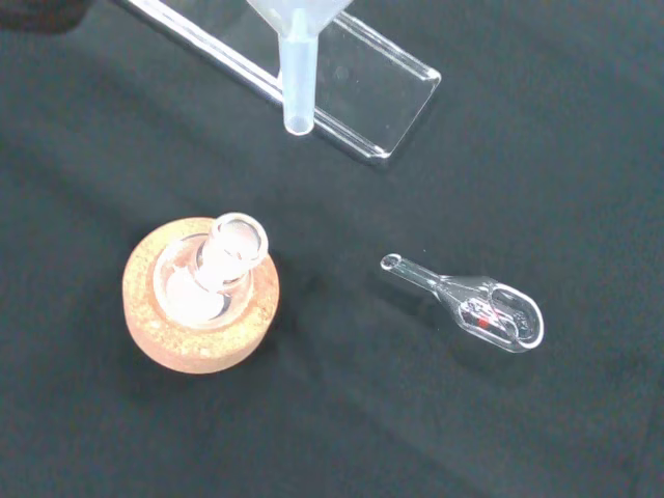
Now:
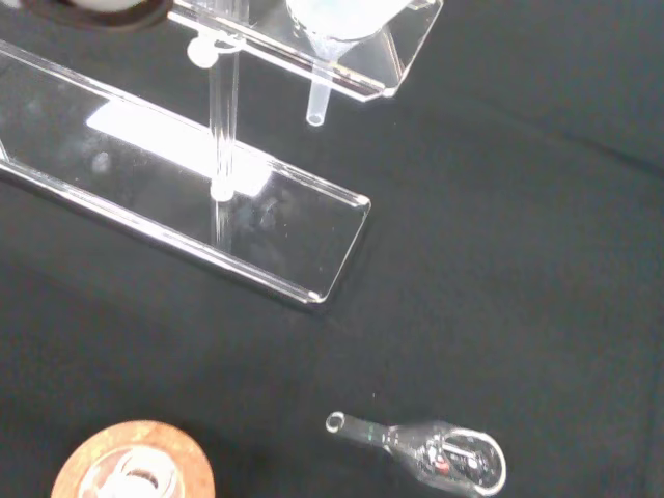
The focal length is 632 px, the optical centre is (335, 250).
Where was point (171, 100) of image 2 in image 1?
out of view
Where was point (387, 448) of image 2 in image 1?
[435, 294]
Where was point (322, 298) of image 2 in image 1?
[386, 153]
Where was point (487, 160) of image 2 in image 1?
[554, 62]
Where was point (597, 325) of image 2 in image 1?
[637, 229]
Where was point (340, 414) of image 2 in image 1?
[397, 255]
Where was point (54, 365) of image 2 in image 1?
[129, 161]
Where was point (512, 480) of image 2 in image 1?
[543, 345]
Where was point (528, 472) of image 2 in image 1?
[559, 341]
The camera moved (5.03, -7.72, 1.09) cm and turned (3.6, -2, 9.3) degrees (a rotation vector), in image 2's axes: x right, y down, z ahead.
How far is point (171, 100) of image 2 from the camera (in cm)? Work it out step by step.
Match in image 1: out of view, so can't triangulate
Depth by eye ≈ 49.5 cm
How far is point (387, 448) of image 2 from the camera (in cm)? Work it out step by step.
Match in image 1: (435, 294)
Lens distortion: small
Without the rotation = (435, 294) rotated by (-3.6, 2, -9.3) degrees = (467, 316)
Shift in y = 316 − 448 = -132 px
Pixels from centre = 316 − 250 = 66 px
Depth = (focal length × move down − pixels from centre × move ahead) / shift = (632 × (-7.72) − 66 × 1.09) / (-132) = (-4879.04 − 71.94) / (-132) = -4950.98 / (-132) = 37.5 cm
